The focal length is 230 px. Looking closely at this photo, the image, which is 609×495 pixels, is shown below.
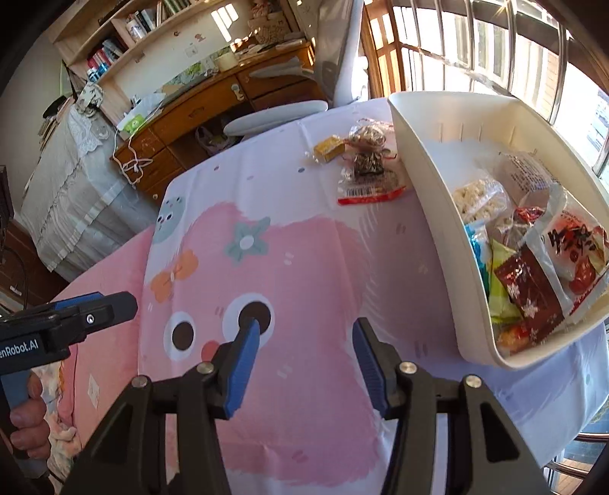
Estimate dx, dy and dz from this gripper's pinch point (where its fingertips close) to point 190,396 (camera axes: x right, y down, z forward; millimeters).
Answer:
(-38, 7, -70)

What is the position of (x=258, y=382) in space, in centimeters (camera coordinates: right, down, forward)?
(-4.9, 12.3, 21.2)

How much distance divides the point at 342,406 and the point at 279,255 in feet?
0.584

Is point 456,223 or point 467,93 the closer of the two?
point 456,223

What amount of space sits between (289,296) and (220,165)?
0.329 m

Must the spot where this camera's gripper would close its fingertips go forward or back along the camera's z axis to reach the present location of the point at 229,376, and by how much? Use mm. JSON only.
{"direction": "back", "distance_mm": 57}

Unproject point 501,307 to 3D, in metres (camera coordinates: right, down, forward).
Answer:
(0.159, 0.037, 0.136)

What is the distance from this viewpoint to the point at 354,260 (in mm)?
240

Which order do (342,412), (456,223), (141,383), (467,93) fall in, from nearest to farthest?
(141,383) → (456,223) → (342,412) → (467,93)

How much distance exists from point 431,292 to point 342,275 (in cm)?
9.2

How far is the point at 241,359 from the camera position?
86mm

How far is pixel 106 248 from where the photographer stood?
1.226 metres

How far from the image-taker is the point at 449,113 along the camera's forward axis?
232 mm

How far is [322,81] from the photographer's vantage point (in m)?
0.664

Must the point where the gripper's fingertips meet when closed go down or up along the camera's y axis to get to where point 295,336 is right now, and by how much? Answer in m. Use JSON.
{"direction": "down", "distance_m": 0.038}

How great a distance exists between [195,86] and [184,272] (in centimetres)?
106.3

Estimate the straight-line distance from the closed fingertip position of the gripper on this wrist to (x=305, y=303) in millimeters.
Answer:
107

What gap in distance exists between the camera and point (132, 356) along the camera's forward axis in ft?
1.446

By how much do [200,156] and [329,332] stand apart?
1.474m

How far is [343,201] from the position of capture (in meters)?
0.280

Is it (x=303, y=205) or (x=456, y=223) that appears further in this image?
(x=303, y=205)

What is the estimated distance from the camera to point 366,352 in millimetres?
91

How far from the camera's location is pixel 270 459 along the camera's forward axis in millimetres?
169

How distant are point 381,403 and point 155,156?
1361mm

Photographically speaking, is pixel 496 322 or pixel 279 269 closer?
pixel 496 322

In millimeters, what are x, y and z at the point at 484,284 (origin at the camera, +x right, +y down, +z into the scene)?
(150, 19, 153)

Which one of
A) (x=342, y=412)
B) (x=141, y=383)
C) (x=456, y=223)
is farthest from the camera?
(x=342, y=412)
